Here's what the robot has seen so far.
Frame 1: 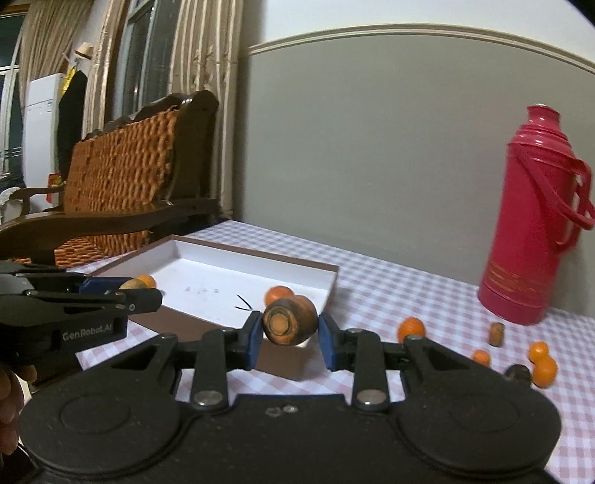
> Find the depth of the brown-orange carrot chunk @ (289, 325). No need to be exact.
Roughly 0.13 m
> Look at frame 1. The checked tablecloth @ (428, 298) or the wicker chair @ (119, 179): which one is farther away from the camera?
The wicker chair
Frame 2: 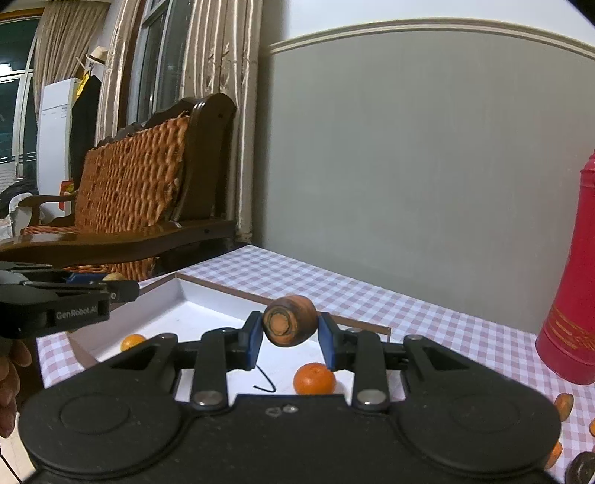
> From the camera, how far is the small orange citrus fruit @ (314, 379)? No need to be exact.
Roughly 0.24 m
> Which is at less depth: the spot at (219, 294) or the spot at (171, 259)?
The spot at (219, 294)
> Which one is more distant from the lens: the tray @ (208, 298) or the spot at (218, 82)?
The spot at (218, 82)
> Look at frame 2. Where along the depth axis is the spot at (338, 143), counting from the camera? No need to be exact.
Roughly 0.57 m
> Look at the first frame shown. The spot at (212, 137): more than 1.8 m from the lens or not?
No
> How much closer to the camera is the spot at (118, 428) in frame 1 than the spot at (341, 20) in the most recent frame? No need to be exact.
0.46 m
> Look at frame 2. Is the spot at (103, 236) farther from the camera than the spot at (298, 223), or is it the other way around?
The spot at (298, 223)
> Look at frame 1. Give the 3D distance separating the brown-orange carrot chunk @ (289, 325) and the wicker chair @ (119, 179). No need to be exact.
Roughly 1.05 m
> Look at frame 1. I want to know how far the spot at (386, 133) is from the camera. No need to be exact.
Roughly 0.56 m
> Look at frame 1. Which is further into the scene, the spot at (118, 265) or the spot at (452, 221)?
The spot at (452, 221)
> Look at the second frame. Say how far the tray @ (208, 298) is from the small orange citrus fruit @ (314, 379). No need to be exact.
Roughly 0.22 m
